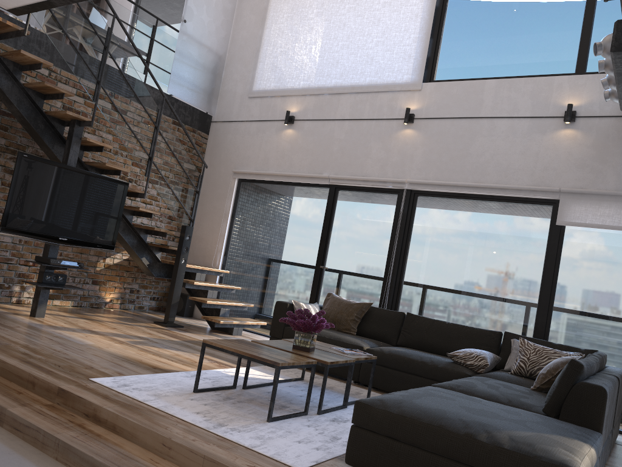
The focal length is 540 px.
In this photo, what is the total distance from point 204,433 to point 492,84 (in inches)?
187

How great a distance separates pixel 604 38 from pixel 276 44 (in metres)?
5.10

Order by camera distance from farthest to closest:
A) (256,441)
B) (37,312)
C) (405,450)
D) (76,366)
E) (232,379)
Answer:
1. (37,312)
2. (232,379)
3. (76,366)
4. (256,441)
5. (405,450)

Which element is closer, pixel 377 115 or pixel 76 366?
pixel 76 366

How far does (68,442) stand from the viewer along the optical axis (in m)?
2.59

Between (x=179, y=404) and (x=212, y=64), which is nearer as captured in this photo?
(x=179, y=404)

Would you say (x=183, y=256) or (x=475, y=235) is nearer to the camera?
(x=475, y=235)

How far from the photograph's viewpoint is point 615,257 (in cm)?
499

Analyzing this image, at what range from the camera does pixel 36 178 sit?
4.99m

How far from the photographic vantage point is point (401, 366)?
4.58 metres

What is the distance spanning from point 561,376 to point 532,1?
172 inches

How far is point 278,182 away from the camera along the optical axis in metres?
7.22

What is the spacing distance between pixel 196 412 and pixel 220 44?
6231mm

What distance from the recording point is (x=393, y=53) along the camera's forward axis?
21.3 ft

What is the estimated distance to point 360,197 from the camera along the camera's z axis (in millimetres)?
6553

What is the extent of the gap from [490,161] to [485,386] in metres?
2.89

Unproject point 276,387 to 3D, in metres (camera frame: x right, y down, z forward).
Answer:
(-0.20, 0.85, 3.16)

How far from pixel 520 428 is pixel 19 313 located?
4.83 m

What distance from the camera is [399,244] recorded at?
6.12m

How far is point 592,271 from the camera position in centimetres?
508

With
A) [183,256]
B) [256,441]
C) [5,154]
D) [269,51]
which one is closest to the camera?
[256,441]

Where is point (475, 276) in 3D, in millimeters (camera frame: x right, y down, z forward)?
(1727, 363, 5661)

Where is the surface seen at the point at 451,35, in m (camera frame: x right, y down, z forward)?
(1.61, -2.37, 6.20)
